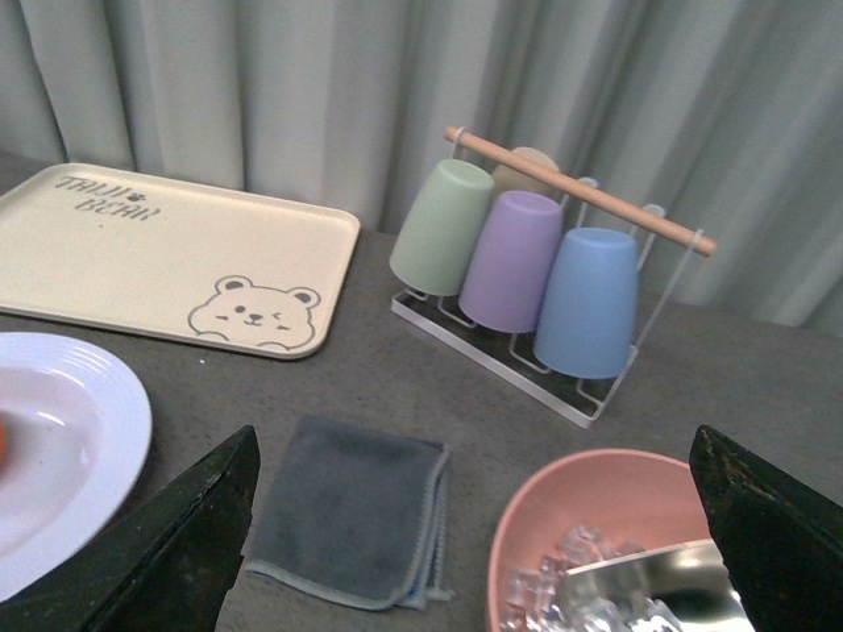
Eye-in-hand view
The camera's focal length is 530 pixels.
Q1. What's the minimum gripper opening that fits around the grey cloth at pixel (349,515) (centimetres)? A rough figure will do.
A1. 13 cm.

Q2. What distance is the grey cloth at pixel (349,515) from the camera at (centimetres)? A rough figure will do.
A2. 36 cm.

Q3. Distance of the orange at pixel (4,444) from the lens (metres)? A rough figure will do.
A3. 0.37 m.

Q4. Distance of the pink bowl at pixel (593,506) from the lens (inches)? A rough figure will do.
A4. 13 in.

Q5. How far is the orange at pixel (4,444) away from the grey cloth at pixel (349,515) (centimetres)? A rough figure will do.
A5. 25 cm.

